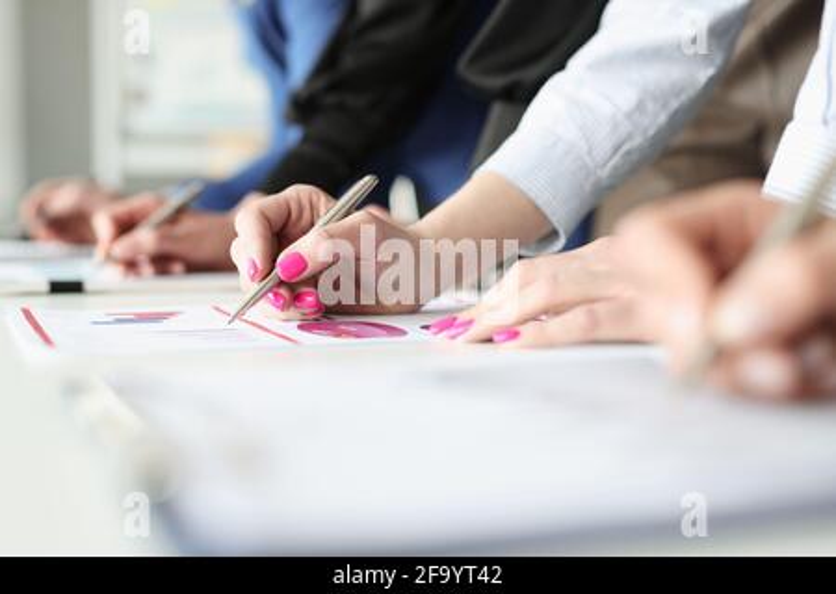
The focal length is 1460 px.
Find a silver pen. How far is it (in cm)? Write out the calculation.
Pixel: (324, 221)
Endpoints: (227, 323), (374, 177)
Span in the image = sqrt((374 - 227)**2 + (323 - 177)**2) = 207 px
Actual span ~ 12.5 cm
Distance from the camera = focal length * actual span / span in the image = 1460 * 12.5 / 207 = 88.2 cm
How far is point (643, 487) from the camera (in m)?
0.539
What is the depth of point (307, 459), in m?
0.560
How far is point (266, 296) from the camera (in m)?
0.892
